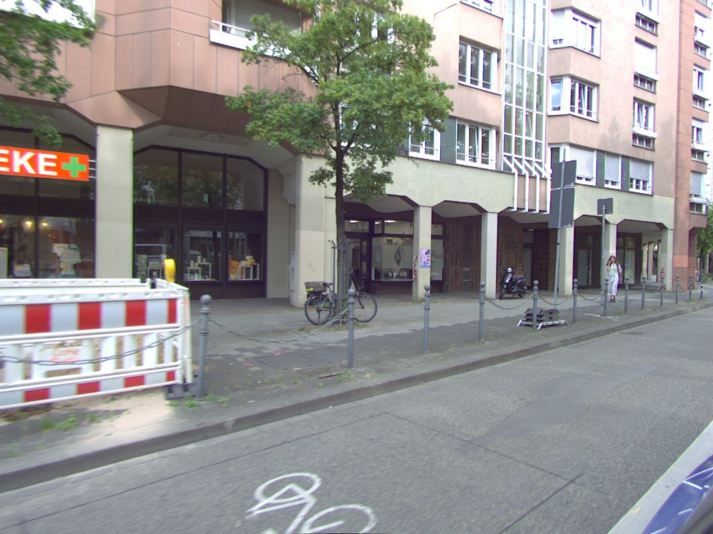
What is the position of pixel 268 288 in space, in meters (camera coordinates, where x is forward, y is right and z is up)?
(14.58, -2.93, -0.67)

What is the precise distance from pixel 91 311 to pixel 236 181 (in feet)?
53.5

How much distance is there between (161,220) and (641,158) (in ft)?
69.9

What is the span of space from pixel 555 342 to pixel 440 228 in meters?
10.6

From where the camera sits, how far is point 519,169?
1670 centimetres

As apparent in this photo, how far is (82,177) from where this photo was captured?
31.4 feet

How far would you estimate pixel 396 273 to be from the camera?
17.3 metres

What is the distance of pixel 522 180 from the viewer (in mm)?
16984

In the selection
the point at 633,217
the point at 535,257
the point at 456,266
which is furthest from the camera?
the point at 535,257

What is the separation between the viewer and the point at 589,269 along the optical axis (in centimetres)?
2372

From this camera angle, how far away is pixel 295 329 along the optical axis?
28.1ft

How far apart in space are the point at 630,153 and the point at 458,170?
1059 cm

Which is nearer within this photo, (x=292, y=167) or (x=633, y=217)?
(x=292, y=167)

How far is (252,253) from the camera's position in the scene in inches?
583

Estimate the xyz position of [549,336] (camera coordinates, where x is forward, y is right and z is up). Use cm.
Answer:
(866, 370, -129)

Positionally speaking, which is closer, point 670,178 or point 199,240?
point 199,240

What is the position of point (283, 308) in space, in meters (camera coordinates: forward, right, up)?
(11.88, -1.98, -1.06)

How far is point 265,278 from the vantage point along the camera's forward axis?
574 inches

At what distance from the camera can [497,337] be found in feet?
27.4

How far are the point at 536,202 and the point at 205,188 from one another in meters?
16.4

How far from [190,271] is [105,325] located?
1010 cm

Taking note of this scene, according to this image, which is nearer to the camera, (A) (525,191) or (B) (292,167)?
(B) (292,167)

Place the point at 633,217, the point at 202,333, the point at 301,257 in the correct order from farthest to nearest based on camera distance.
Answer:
1. the point at 633,217
2. the point at 301,257
3. the point at 202,333
